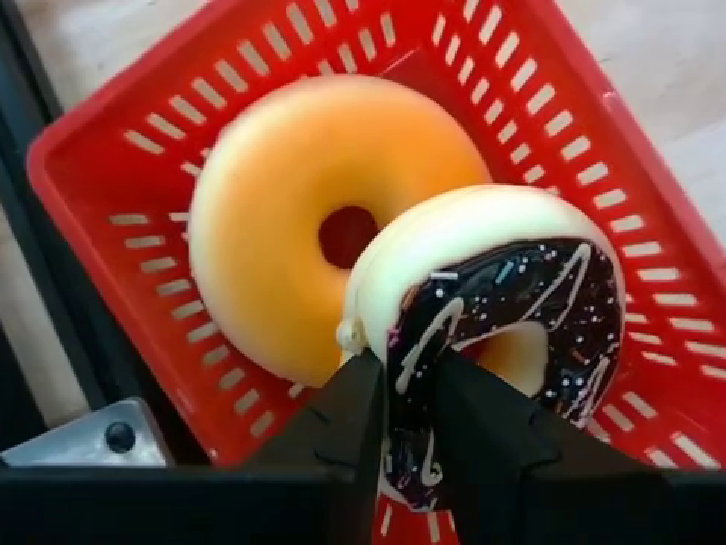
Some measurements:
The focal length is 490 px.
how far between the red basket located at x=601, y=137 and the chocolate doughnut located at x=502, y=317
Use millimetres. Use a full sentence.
Going straight from the red basket located at x=601, y=137 to the chocolate doughnut located at x=502, y=317 covers 50 millimetres.

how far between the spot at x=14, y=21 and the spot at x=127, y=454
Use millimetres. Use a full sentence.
Going straight from the spot at x=14, y=21 to the spot at x=127, y=454 covers 151 millimetres.

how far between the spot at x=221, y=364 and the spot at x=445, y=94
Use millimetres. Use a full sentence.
Going straight from the spot at x=221, y=364 to the spot at x=445, y=94 covers 103 millimetres.

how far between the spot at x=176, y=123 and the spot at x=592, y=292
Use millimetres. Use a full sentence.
Going straight from the spot at x=176, y=123 to the spot at x=592, y=292 covers 106 millimetres.

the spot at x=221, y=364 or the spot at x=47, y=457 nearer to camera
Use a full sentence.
Out of the spot at x=221, y=364 and the spot at x=47, y=457, closest to the camera is the spot at x=221, y=364.

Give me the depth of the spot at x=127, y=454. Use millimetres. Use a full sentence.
From the lens, the spot at x=127, y=454 is about 152 millimetres away.

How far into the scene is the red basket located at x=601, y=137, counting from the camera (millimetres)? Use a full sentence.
The red basket located at x=601, y=137 lies at roughly 110 millimetres from the camera.

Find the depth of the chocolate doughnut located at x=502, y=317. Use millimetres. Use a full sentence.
The depth at the chocolate doughnut located at x=502, y=317 is 96 millimetres.

